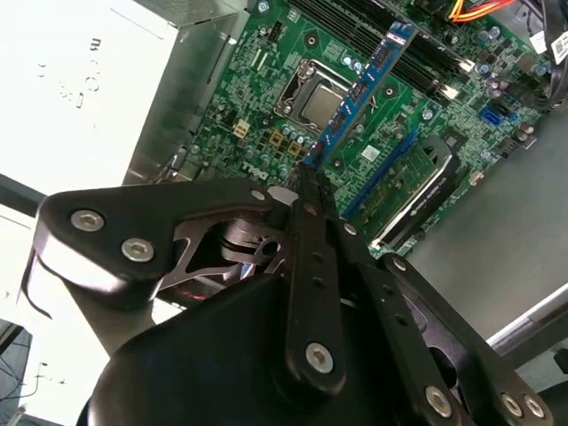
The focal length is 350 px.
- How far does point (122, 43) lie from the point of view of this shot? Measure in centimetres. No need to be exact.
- 15 cm.
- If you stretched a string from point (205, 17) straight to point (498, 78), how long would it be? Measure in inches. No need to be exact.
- 9 in.
